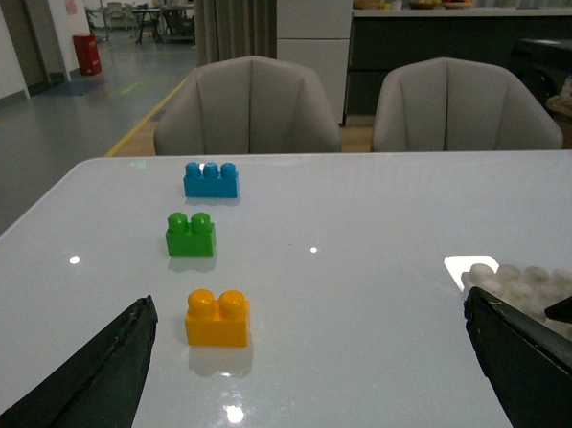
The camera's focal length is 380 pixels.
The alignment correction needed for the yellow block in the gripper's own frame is 5.7cm left and 21.7cm down.
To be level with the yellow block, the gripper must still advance 20.3cm.
